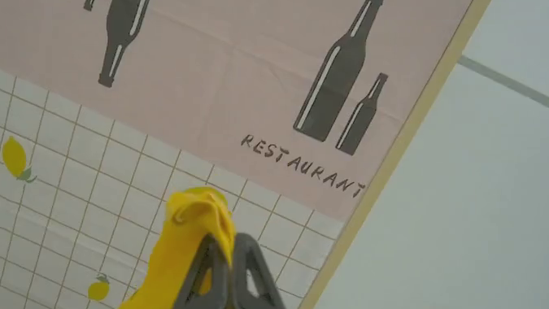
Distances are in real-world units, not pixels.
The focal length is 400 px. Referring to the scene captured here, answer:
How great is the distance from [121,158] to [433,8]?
0.423 metres

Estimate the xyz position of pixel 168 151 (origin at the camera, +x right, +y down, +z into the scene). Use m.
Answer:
(-0.141, -0.004, 0.533)

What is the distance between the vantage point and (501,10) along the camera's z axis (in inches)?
26.77

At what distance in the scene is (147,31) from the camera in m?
0.510

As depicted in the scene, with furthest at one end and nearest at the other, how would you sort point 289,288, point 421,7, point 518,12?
point 518,12 > point 289,288 > point 421,7

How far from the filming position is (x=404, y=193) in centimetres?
72.5

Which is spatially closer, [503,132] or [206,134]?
[206,134]

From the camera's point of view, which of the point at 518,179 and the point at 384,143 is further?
the point at 518,179

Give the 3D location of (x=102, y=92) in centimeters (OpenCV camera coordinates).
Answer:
(-22.8, -8.4, 52.1)

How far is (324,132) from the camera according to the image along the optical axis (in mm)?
528

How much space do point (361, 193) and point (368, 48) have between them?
177mm

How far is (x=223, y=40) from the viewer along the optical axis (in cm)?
51.2

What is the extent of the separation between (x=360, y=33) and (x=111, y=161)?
357 mm

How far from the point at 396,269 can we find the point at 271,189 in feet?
1.142

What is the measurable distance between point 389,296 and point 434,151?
0.274m

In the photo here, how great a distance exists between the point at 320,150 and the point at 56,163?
365mm

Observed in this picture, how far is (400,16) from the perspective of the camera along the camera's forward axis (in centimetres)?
50.8

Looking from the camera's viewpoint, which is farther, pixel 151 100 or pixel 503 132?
pixel 503 132

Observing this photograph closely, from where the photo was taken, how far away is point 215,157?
534 mm

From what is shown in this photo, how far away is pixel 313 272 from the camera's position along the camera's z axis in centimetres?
55.5

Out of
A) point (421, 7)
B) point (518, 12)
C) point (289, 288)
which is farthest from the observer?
point (518, 12)

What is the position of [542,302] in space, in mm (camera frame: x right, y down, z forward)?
(482, 269, 757)

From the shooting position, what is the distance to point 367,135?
528 mm
